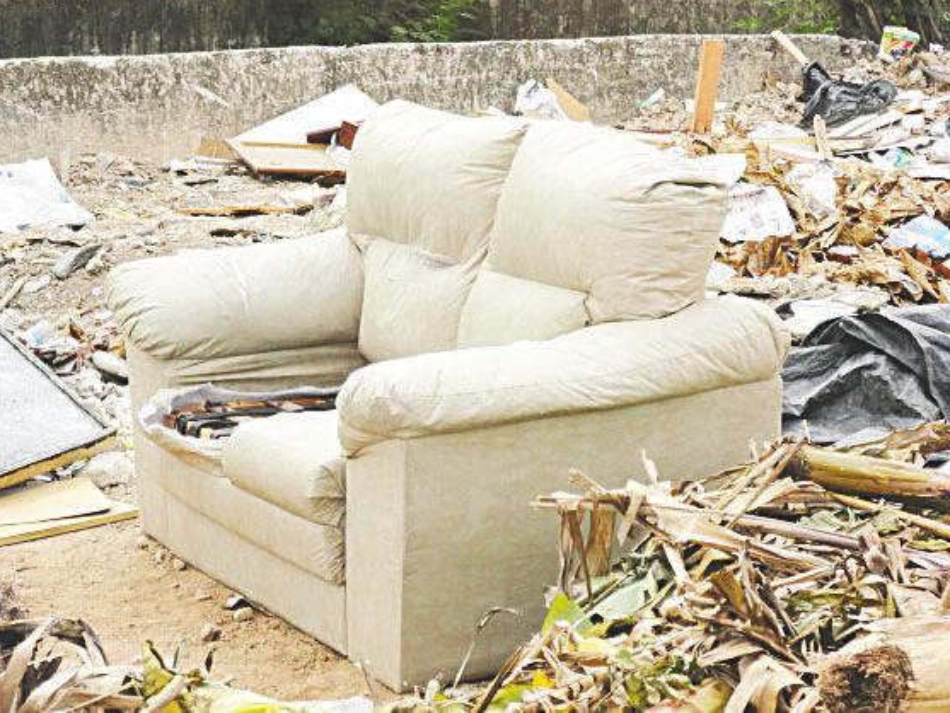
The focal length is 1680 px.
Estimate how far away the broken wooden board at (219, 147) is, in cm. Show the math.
Endpoints: (196, 150), (237, 157)
Real size ≈ 26.8 cm
Size in the image = √((237 - 196)² + (157 - 150)²) = 42 px
Distance from the camera = focal length × real size / size in the image = 1680 × 26.8 / 42 = 1072.0 cm
